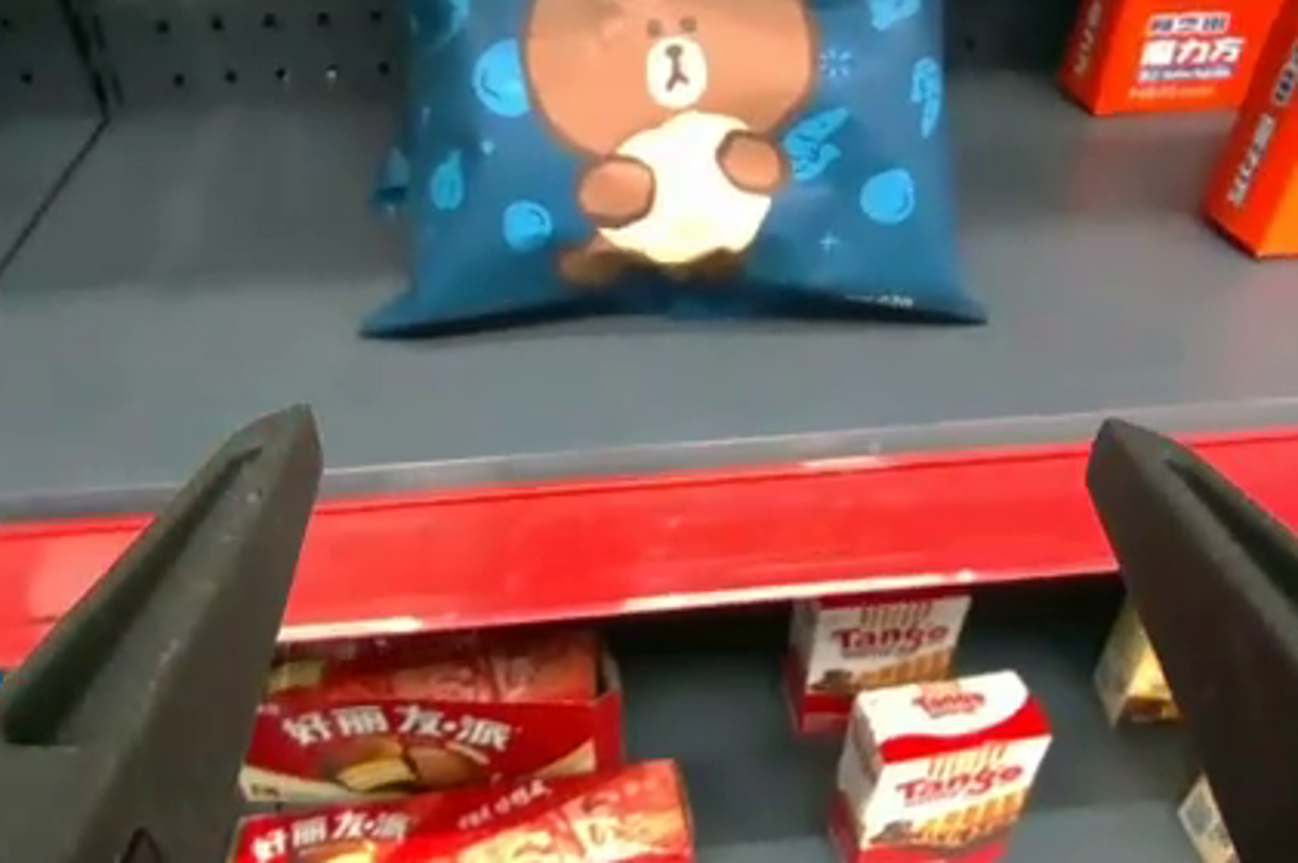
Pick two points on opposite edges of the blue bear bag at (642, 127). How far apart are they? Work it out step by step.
Physical size ≈ 17.7 cm
Edge pixels: (402, 127), (948, 127)
Size in pixels = 948 − 402 = 546 px
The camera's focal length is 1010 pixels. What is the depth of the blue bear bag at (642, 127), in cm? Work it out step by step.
Depth = focal length × physical size ÷ size in pixels = 1010 × 17.7 ÷ 546 = 32.7 cm
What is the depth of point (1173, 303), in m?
0.359
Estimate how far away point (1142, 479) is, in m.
0.113
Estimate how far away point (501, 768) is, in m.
0.622
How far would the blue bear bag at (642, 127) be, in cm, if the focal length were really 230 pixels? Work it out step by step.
Depth = focal length × physical size ÷ size in pixels = 230 × 17.7 ÷ 546 = 7.5 cm
